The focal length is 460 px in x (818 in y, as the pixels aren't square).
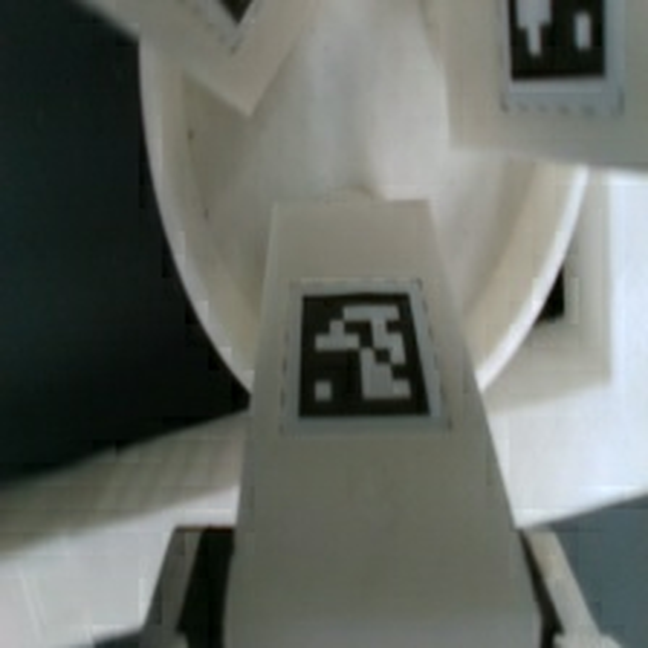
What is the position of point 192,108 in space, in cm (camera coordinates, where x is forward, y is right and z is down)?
(11.6, -3.5, -3.0)

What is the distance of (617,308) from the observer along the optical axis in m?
0.110

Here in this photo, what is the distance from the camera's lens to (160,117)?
104 mm

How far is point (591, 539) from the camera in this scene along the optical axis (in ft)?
0.501

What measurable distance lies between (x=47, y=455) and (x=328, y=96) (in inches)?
4.78

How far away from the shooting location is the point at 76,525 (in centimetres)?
13.1

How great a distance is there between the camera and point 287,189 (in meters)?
0.130

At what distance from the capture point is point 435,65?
124 mm

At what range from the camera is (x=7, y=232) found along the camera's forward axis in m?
0.148

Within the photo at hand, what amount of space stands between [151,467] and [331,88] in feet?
0.275

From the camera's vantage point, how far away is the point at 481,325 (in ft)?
0.392

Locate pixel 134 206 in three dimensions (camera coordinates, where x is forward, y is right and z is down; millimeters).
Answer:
(143, -61, -20)

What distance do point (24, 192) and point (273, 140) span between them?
0.083 meters

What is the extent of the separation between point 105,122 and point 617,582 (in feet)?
0.611

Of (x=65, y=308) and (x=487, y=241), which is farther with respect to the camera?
(x=65, y=308)

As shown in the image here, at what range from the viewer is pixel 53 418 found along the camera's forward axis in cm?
15.9

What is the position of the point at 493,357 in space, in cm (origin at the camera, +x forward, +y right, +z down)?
(11.3, 4.1, 0.5)

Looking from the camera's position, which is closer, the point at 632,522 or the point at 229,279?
the point at 229,279

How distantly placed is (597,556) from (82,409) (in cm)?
17.7

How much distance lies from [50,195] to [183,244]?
0.066 m
